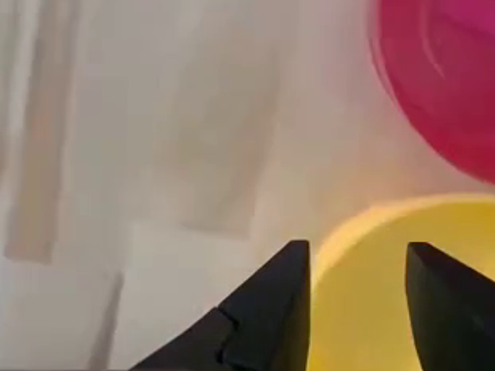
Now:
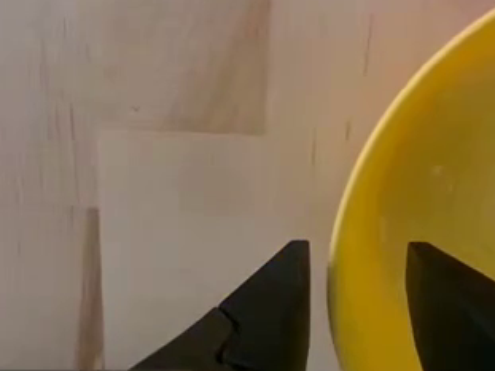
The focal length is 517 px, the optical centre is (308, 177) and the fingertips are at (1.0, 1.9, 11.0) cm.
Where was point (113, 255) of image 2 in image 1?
[128, 307]
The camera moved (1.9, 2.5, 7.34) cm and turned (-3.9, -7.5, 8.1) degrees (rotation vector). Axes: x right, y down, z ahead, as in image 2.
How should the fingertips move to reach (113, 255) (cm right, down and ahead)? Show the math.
In image 1: (128, 307)
Lens distortion: small
Corrected for the turn = (128, 307) rotated by (3.9, 7.5, -8.1) degrees = (219, 285)
Disparity in x = 219 - 113 = 106 px
Pixels from centre = 219 - 308 = -89 px
Depth = (focal length * move right - pixels from centre * move ahead) / disparity = (517 * 1.9 - (-89) * 7.34) / 106 = (982.3 - (-653.26)) / 106 = 1635.56 / 106 = 15.4 cm
Right of the camera = (x - centre x) * depth / focal length = (113 - 308) * 15.4 / 517 = -5.8 cm
Down from the camera = (y - centre y) * depth / focal length = (255 - 177) * 15.4 / 517 = 2.3 cm
From the fingertips = (right, down, depth) - fingertips = (-5.8, 2.3, 15.4) - (1.0, 1.9, 11.0) = (-6.8, 0.4, 4.4) cm
Would the fingertips close on that exact spot? no
